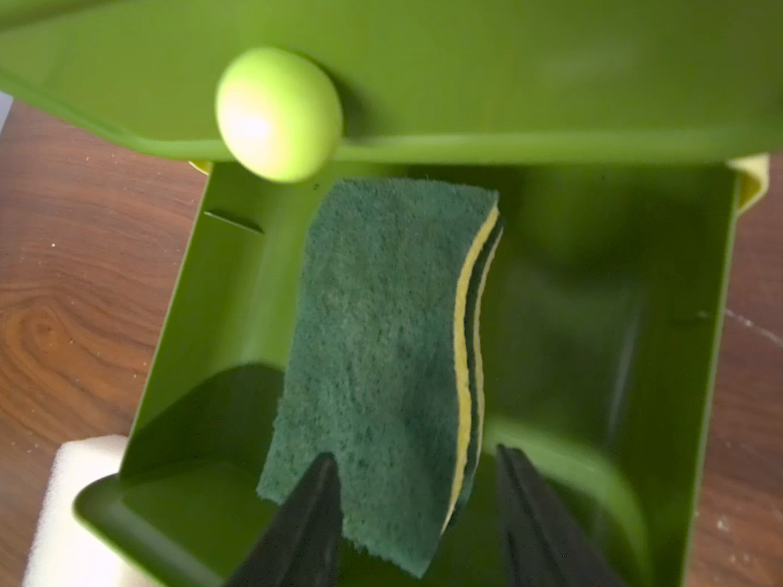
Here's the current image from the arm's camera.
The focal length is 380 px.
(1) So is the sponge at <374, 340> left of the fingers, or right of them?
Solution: left
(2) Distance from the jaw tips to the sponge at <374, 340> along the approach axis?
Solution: approximately 4.4 centimetres
